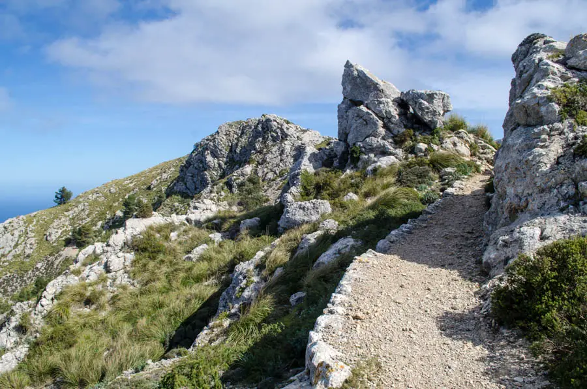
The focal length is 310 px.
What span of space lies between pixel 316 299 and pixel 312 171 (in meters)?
11.9

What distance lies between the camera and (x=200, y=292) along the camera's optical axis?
11.1m

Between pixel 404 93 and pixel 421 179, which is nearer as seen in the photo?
pixel 421 179

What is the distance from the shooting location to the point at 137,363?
7.07 metres

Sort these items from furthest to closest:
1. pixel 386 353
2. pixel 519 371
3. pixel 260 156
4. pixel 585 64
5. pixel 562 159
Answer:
pixel 260 156, pixel 585 64, pixel 562 159, pixel 386 353, pixel 519 371

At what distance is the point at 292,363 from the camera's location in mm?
4891

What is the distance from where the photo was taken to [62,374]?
25.0 ft

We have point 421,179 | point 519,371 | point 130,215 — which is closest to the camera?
point 519,371

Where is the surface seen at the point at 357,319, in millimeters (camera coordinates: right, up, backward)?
(997, -1958, -4871)

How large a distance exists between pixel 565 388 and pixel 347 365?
210cm

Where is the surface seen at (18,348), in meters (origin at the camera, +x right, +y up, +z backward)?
(-8.95, -5.00, -10.12)

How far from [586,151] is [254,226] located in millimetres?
12912

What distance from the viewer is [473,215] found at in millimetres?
9602

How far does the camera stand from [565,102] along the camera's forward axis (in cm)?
714

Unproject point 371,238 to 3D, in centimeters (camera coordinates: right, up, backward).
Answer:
(228, -129, -908)

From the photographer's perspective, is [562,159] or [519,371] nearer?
[519,371]

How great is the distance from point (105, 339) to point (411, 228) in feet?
31.9

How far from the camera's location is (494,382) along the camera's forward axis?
3352 mm

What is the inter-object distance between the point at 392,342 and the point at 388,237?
14.7 ft

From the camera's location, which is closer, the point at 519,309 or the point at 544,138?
the point at 519,309

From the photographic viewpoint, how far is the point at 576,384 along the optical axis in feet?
9.05

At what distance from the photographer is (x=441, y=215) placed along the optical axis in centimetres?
1012

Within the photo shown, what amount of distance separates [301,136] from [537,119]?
31.1m
